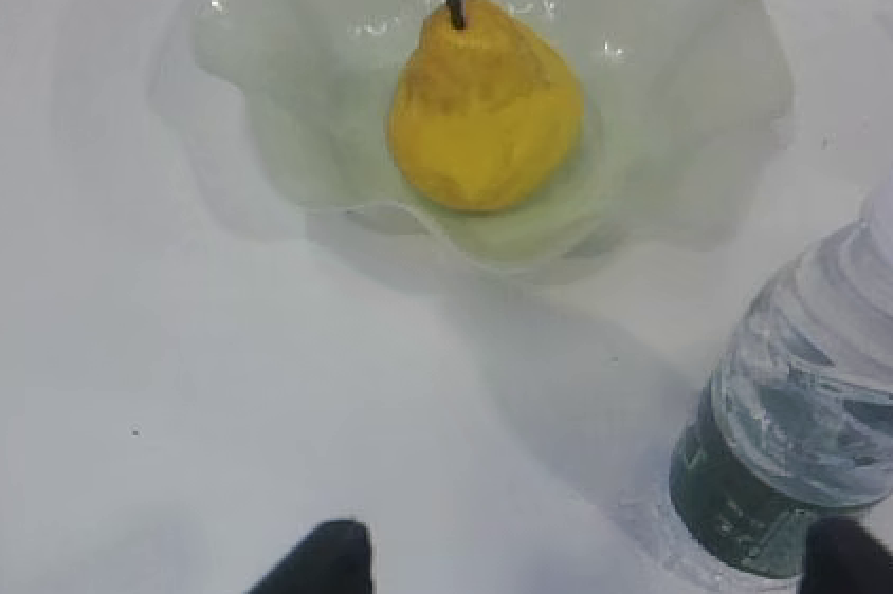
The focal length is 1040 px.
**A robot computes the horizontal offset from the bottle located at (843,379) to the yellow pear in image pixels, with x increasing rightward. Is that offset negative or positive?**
negative

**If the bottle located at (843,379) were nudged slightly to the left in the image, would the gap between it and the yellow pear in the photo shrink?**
yes

